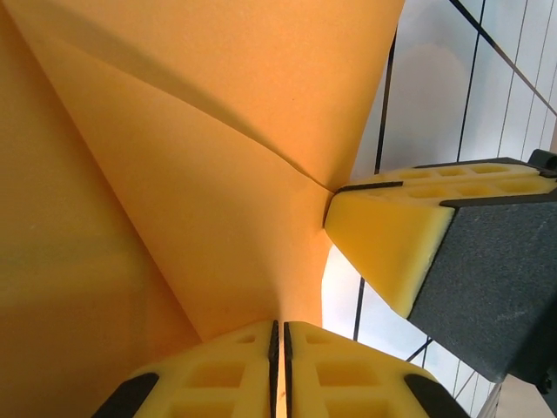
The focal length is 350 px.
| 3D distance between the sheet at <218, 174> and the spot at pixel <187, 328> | 4.0 centimeters |
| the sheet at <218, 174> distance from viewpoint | 8.2 centimeters |
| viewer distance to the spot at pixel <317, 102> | 10.6 centimeters |
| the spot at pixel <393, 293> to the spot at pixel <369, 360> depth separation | 2.9 centimeters |
